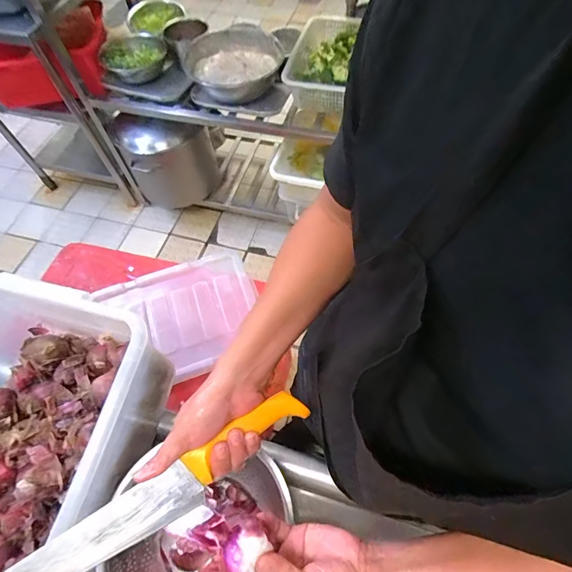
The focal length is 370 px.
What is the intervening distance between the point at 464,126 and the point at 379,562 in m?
0.38

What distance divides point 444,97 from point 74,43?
199.3 centimetres

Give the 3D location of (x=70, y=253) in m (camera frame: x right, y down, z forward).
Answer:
(-0.602, -0.090, 1.070)

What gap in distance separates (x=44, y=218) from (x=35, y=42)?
0.84 m

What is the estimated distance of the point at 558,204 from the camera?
0.595 ft

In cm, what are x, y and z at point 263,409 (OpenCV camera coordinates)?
(-2.5, 13.7, 40.8)

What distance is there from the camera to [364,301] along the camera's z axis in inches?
12.76

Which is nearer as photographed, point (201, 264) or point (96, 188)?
point (201, 264)

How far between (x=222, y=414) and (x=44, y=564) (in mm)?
194

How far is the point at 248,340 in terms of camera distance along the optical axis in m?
0.40

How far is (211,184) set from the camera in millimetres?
1731

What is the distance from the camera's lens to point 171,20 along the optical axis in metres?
1.44

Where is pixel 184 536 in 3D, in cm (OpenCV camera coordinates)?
(-9.8, 24.4, 35.8)

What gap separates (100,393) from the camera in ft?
1.63

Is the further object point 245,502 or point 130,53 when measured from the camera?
point 130,53

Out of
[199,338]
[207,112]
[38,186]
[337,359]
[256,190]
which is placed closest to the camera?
[337,359]

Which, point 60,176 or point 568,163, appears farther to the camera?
point 60,176

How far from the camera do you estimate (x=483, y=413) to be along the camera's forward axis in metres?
0.24

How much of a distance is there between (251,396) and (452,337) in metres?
0.23

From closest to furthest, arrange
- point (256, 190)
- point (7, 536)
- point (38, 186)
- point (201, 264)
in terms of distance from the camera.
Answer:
point (7, 536) → point (201, 264) → point (256, 190) → point (38, 186)

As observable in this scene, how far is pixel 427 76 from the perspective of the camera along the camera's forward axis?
21.1cm

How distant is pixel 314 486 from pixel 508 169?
490mm
